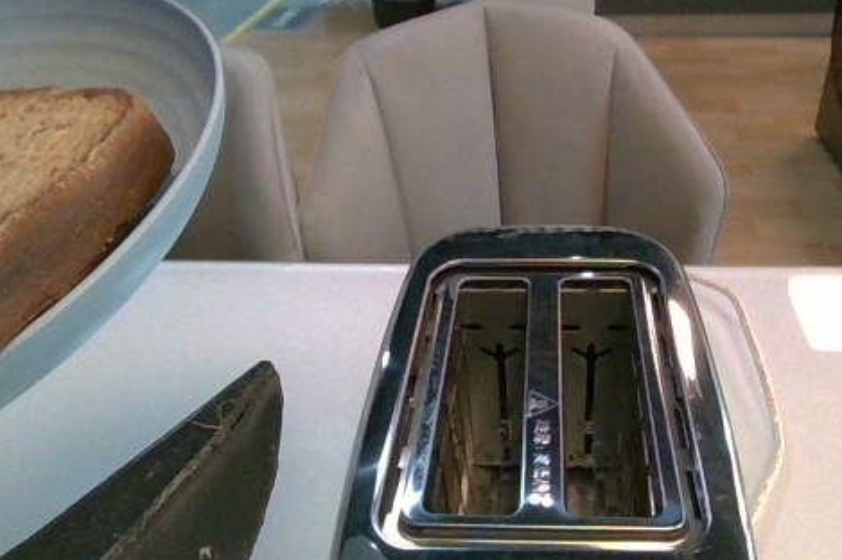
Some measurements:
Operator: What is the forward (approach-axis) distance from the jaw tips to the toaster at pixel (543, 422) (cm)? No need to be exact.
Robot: About 14 centimeters, forward only.
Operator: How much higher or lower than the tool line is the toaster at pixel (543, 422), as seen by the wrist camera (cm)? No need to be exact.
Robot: Jog 15 centimeters down.
